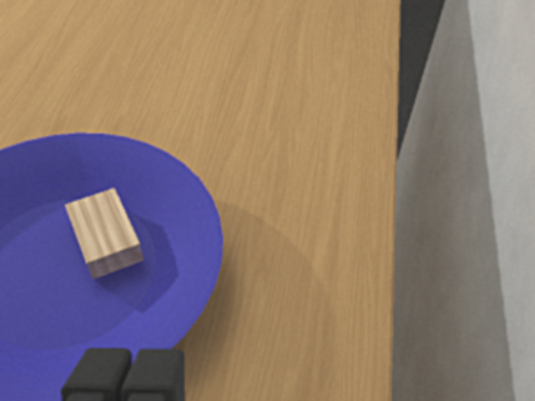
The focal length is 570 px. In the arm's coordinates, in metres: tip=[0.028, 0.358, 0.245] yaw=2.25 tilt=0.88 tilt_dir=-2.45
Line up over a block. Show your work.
Block: pixel (104, 233)
Going straight down, the gripper lands: below the image
Error right in the image ≈ -0.060 m
Error up in the image ≈ 0.152 m
Image right, in the arm's axes = (cos(yaw), sin(yaw)) = (cos(2.25), sin(2.25)) = (-0.628, 0.778)
Image up, in the arm's axes = (-sin(yaw), cos(yaw)) = (-0.778, -0.628)
Move = error right × image right + error up × image up = -0.060 × (-0.628, 0.778) + 0.152 × (-0.778, -0.628) = (-0.081, -0.142) m
Goal = tip + move = (0.028, 0.358) + (-0.081, -0.142) = (-0.053, 0.216) m
Distance to move = √((-0.081)² + (-0.142)²) = 0.163 m
Already lined up (within 0.02 m)? 0.163 ≥ 0.02, so no
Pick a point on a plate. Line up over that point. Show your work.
Plate: pixel (24, 277)
Going straight down, the gripper lands: below the image
Error right in the image ≈ -0.107 m
Error up in the image ≈ 0.132 m
Image right, in the arm's axes = (cos(yaw), sin(yaw)) = (cos(2.25), sin(2.25)) = (-0.628, 0.778)
Image up, in the arm's axes = (-sin(yaw), cos(yaw)) = (-0.778, -0.628)
Move = error right × image right + error up × image up = -0.107 × (-0.628, 0.778) + 0.132 × (-0.778, -0.628) = (-0.036, -0.166) m
Goal = tip + move = (0.028, 0.358) + (-0.036, -0.166) = (-0.008, 0.192) m
Distance to move = √((-0.036)² + (-0.166)²) = 0.170 m
Already lined up (within 0.02 m)? 0.170 ≥ 0.02, so no
